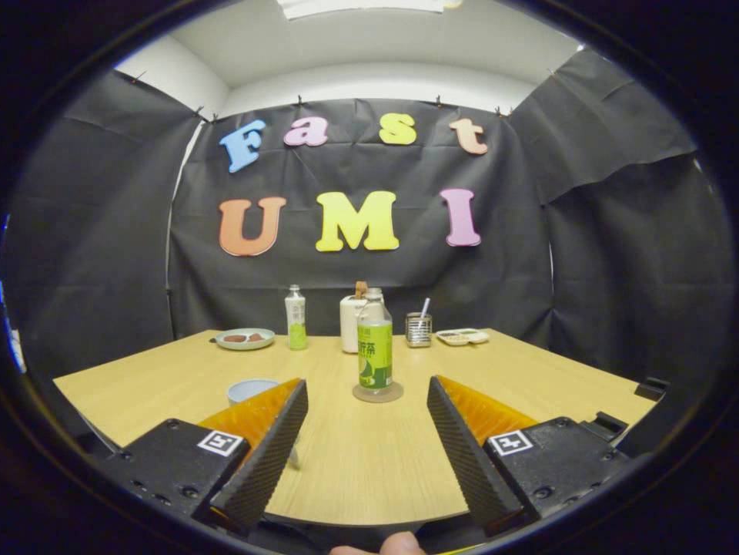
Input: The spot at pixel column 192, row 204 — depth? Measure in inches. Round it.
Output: 38 in
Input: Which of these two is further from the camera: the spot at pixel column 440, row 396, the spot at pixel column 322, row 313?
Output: the spot at pixel column 322, row 313
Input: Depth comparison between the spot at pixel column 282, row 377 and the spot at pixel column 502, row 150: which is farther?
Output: the spot at pixel column 502, row 150
